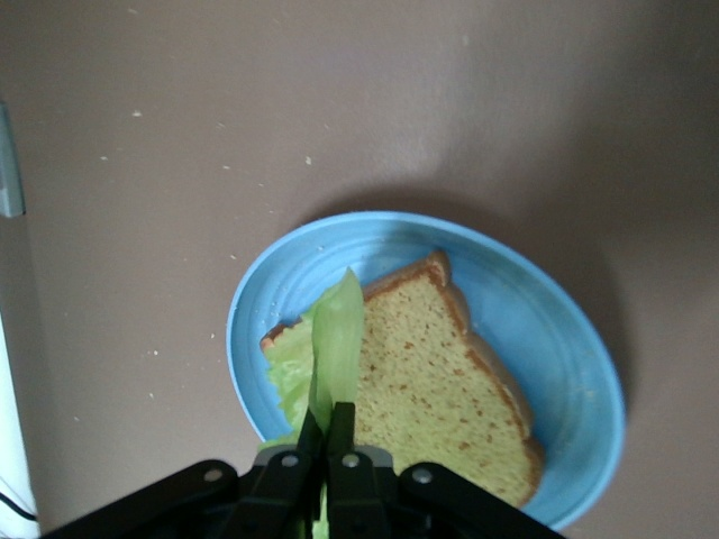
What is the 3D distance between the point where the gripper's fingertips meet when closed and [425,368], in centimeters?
6.9

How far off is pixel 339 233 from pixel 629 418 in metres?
0.170

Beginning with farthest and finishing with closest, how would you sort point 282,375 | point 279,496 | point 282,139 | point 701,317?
point 282,139
point 701,317
point 282,375
point 279,496

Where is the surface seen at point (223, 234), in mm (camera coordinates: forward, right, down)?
(264, -85, -23)

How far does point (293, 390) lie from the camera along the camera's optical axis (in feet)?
0.513

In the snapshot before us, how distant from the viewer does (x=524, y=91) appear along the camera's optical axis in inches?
6.99

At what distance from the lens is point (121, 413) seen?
1.260ft

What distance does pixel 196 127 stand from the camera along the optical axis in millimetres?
242

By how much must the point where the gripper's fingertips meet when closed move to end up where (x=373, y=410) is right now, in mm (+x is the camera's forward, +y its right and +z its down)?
(61, 17, 12)

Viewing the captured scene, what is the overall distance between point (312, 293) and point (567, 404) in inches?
5.48

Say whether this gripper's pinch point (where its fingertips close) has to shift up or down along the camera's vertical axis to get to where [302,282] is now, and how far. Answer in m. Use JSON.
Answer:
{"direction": "up", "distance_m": 0.054}

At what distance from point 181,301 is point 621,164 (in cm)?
27.1

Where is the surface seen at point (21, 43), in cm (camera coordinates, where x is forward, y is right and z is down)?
(26.5, -20.9, -14.0)

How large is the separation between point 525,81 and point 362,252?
104mm

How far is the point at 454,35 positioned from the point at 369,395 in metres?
0.172

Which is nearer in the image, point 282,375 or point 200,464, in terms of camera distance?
point 200,464

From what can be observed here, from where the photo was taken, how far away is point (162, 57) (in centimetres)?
23.3

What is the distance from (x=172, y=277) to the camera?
0.295m

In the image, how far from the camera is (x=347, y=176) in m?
0.220

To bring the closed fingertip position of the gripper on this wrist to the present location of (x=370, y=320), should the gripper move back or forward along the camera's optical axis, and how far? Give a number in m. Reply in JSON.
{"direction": "forward", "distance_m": 0.056}

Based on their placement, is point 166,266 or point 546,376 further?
point 166,266

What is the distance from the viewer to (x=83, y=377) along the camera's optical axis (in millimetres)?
385

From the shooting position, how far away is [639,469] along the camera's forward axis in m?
0.222

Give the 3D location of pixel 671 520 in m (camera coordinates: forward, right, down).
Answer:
(0.227, 0.162, 0.131)

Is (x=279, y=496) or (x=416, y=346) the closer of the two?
(x=279, y=496)

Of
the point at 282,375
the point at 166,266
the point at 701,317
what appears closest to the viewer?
the point at 282,375

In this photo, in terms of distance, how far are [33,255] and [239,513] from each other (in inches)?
13.85
